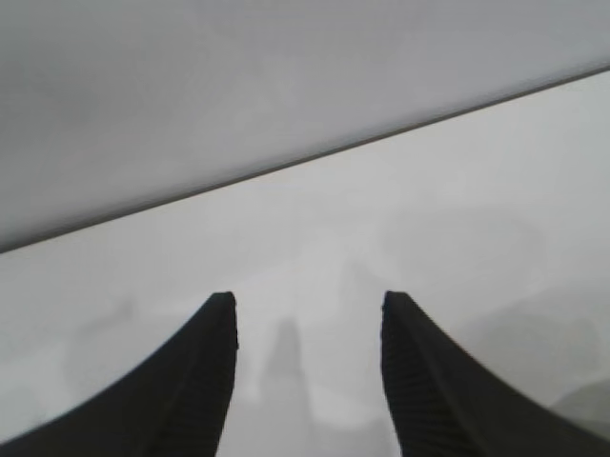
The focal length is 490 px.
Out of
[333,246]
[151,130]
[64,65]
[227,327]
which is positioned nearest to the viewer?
[227,327]

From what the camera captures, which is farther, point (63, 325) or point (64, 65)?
point (63, 325)

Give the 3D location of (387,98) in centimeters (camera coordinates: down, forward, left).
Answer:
(-7.0, 29.4, -4.6)

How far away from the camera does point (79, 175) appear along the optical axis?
0.248m

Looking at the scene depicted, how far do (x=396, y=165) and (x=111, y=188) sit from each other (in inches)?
6.70

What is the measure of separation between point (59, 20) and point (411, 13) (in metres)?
0.148

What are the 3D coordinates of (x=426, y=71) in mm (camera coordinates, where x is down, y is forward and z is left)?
(-82, 283, -66)

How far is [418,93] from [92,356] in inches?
9.25

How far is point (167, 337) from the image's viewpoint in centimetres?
25.7

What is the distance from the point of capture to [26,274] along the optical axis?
0.259 metres

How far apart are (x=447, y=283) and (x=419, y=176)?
0.229ft

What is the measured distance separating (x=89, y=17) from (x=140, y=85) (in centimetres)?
4.1

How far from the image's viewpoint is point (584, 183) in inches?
12.95

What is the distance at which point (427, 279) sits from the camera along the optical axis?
28.8 cm

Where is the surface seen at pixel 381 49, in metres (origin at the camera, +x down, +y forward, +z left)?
(-0.083, 0.248, -0.036)

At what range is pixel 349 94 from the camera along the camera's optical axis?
27.4cm

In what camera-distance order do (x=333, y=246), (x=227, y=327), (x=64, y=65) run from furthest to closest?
(x=333, y=246) → (x=64, y=65) → (x=227, y=327)

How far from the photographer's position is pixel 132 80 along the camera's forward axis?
20.3 cm

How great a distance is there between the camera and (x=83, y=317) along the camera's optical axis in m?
0.255

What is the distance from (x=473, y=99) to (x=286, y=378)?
0.222 metres

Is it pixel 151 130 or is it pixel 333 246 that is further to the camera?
pixel 333 246

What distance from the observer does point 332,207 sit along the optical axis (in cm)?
29.7

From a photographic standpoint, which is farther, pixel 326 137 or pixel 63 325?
pixel 326 137
